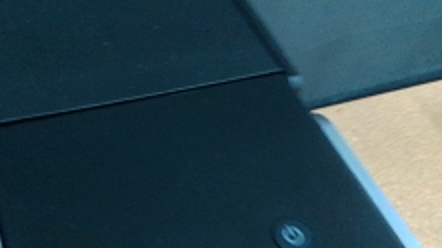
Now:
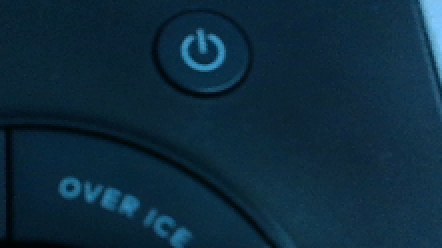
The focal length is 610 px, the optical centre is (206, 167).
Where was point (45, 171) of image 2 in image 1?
out of view
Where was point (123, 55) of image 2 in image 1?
[262, 244]
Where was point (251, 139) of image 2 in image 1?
out of view
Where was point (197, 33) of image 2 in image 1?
[285, 227]
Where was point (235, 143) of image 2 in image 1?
out of view
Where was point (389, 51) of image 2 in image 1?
[366, 218]
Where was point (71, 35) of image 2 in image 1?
[238, 241]
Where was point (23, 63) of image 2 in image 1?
out of view
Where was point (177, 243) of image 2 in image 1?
out of view
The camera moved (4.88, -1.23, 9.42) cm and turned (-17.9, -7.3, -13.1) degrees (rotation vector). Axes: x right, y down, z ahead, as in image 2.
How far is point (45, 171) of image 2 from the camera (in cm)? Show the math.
Same point in image 1: out of view, so can't triangulate
Estimated depth ≈ 6.8 cm
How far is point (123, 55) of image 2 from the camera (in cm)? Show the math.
Same point in image 1: (262, 244)
Lens distortion: small
Corrected for the turn = (262, 244) rotated by (17.9, 7.3, 13.1) degrees = (345, 73)
Parallax in x = 345 - 123 = 222 px
Pixels from centre = 345 - 206 = 139 px
Depth = (focal length × move right - pixels from centre × move ahead) / parallax = (610 × 4.88 - 139 × 9.42) / 222 = (2976.8 - 1309.38) / 222 = 1667.42 / 222 = 7.5 cm
